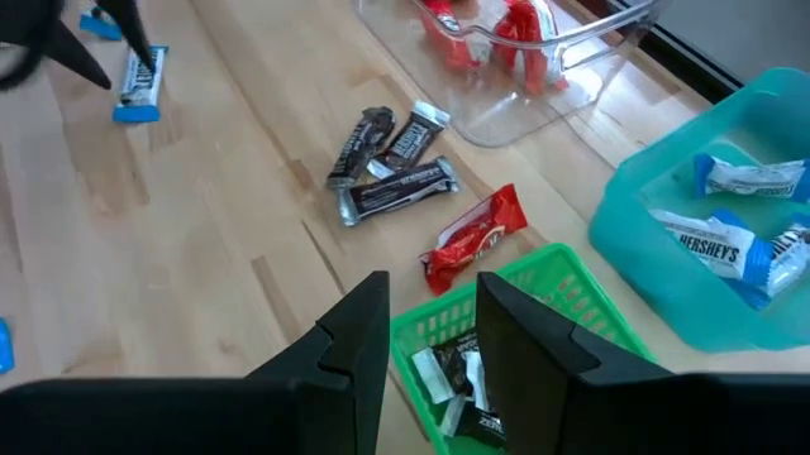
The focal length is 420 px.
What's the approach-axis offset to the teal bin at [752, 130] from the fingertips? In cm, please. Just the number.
23.8
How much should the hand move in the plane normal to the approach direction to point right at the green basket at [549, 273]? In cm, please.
right 7.3, down 5.4
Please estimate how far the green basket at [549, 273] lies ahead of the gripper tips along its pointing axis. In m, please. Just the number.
0.118
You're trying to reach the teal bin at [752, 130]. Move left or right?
right
